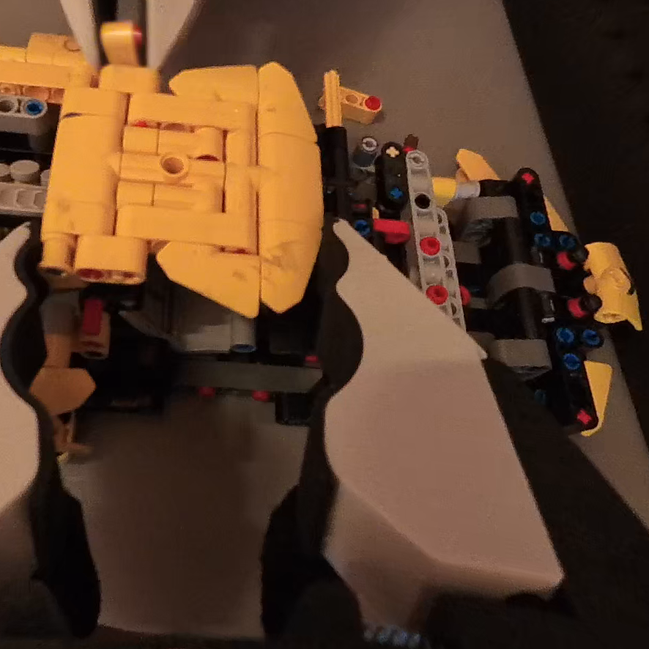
* **the point at 249,290 compared to the point at 366,473, nearer:** The point at 366,473.
* **distance the point at 249,290 to the point at 366,473:** 56 mm.
* **the point at 239,123 camera range:** 136 mm.
* **the point at 348,533 depth from viewpoint:** 75 mm.
* **the point at 253,409 z-depth:** 182 mm.
* **lens-to-point at 461,195 distance:** 203 mm.
* **the point at 556,411 z-depth:** 191 mm.
